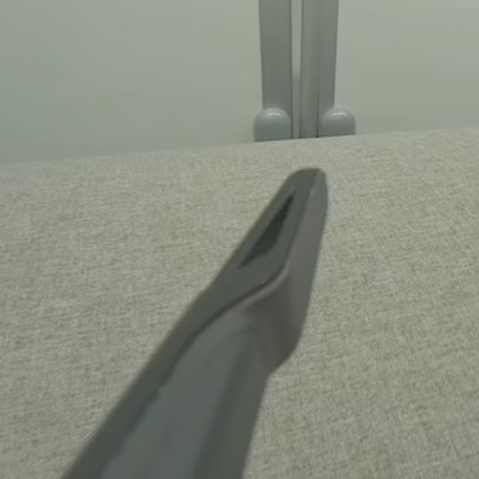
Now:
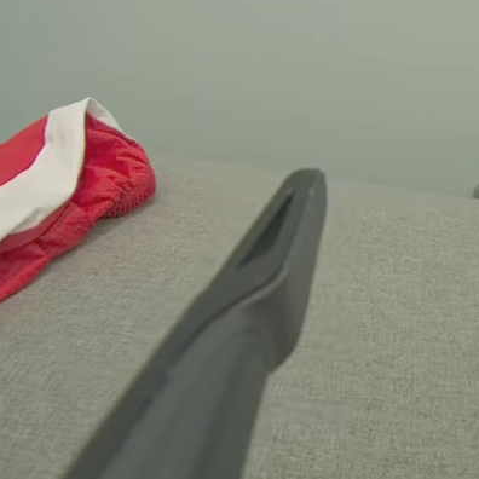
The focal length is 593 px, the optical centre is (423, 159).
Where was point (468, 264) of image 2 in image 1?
[181, 279]
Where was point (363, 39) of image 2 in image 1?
out of view
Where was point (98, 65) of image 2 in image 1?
out of view
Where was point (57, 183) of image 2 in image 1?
out of view
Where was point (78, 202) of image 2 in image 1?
out of view
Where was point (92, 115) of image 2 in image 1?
out of view
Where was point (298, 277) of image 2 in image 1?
on the gripper
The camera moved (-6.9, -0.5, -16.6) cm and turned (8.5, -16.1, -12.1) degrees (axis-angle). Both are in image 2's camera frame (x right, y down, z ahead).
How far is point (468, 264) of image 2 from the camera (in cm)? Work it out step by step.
Same point in image 1: (181, 279)
Lens distortion: small
Without the rotation = (181, 279) rotated by (-8.5, 16.1, 12.1) degrees = (326, 326)
Shift in x = 326 - 468 = -142 px
Pixels from centre = 326 - 423 = -97 px
Depth = (focal length × move right - pixels from centre × move ahead) / shift = (593 × (-6.9) - (-97) × (-16.6)) / (-142) = (-4091.7 - 1610.2) / (-142) = -5701.9 / (-142) = 40.2 cm
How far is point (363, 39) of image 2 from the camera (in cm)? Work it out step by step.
Same point in image 1: out of view, so can't triangulate
Estimated depth ≈ 76.0 cm
